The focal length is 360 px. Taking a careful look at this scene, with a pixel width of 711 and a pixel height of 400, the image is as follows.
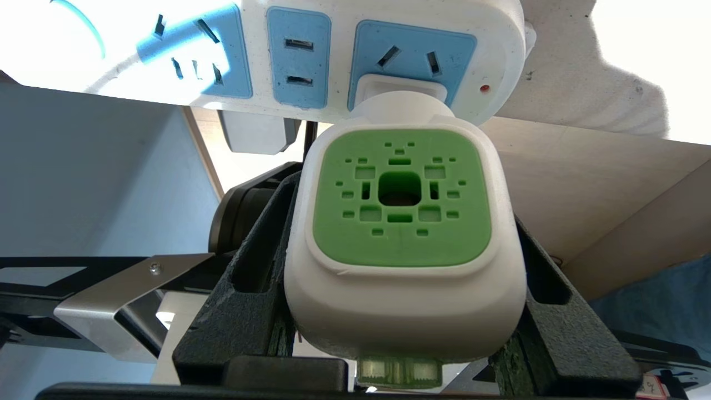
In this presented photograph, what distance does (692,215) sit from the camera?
4.228 feet

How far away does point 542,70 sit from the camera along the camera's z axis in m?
0.141

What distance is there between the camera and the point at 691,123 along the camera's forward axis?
0.157 metres

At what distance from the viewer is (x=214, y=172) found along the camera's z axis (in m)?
1.463

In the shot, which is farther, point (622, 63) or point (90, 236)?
point (90, 236)

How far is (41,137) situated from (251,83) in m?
1.244

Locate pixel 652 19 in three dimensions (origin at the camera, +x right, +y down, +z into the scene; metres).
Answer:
(0.100, -0.062, 0.122)

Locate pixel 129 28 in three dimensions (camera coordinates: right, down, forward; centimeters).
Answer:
(-8.1, -6.1, 12.5)

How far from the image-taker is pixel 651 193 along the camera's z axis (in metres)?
1.409

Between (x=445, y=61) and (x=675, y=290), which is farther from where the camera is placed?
(x=675, y=290)

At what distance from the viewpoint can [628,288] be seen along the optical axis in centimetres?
145.7

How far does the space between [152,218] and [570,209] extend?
5.305ft

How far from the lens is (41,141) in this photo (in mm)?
1014

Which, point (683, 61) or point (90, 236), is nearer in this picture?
point (683, 61)

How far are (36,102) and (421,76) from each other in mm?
1413

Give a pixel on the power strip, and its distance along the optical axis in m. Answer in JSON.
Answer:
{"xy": [334, 33], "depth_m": 0.118}

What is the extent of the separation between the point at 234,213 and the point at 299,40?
1.012ft

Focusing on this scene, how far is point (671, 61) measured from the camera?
0.437ft
